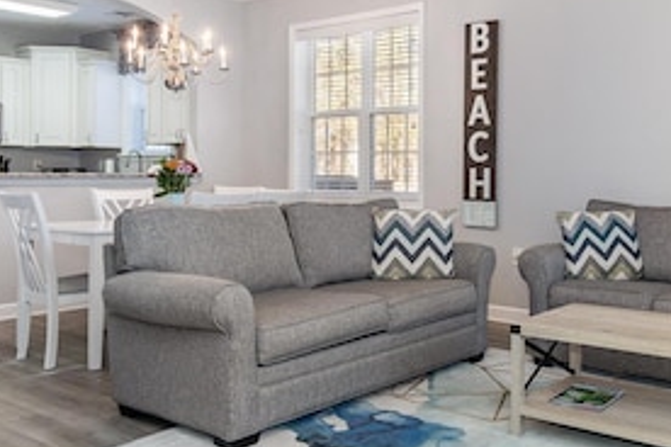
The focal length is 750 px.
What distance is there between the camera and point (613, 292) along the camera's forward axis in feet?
11.4

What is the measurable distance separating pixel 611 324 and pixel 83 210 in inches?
180

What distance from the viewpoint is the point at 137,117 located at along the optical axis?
8.65 metres

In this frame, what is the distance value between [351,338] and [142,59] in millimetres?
3013

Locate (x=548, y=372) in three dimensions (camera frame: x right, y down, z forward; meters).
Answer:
(1.07, 0.75, 3.68)

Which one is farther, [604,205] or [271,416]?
[604,205]

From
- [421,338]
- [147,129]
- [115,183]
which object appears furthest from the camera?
[147,129]

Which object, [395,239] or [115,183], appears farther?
[115,183]

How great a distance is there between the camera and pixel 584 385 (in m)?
2.98

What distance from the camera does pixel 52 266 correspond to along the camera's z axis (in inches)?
171

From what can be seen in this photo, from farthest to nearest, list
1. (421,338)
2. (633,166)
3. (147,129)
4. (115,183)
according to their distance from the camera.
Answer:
1. (147,129)
2. (115,183)
3. (633,166)
4. (421,338)

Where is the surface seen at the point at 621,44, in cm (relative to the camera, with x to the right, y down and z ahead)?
(174, -109, 429)

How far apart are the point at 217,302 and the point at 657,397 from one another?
1696mm

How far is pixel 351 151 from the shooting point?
6.20m

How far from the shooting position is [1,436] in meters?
3.27

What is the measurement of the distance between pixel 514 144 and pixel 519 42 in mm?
685

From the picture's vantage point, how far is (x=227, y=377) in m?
2.88

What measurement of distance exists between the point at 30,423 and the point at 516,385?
6.50 feet

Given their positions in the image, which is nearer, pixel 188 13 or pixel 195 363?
pixel 195 363

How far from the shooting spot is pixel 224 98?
6911 millimetres

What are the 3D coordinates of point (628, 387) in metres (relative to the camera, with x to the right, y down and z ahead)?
(1.20, 0.67, 2.93)

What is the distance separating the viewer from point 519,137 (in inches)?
191

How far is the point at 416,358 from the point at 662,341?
4.51 ft
